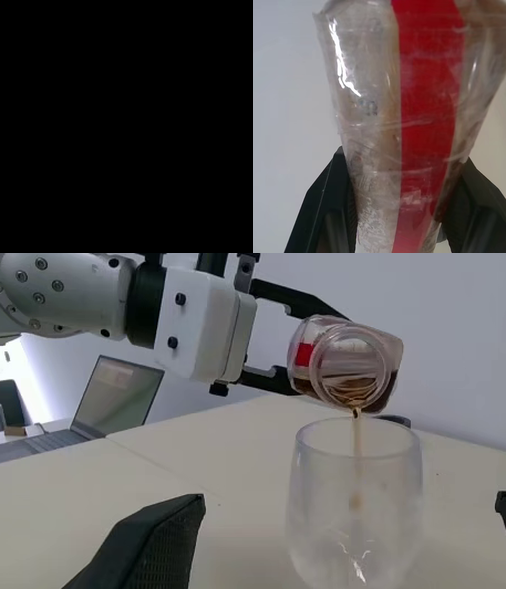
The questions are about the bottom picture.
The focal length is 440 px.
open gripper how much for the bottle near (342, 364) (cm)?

About 5.4 centimetres across.

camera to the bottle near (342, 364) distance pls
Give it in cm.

Approximately 20.6 centimetres.

